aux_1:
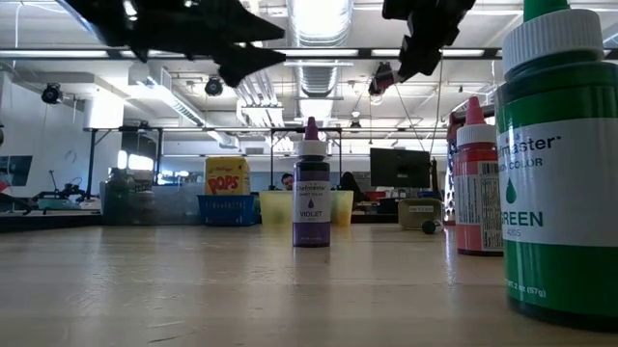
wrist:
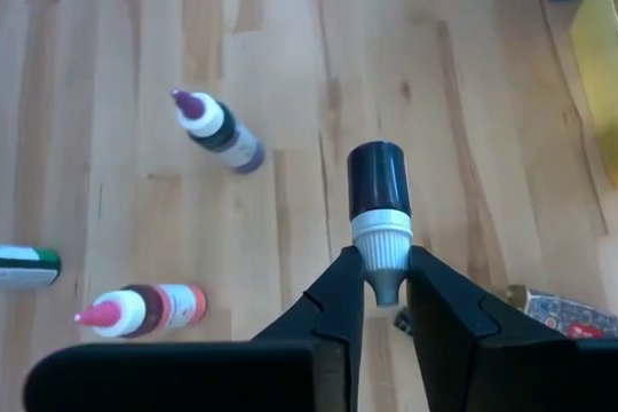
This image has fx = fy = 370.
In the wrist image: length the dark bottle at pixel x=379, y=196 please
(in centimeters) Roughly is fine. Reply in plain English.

That's around 5 centimeters.

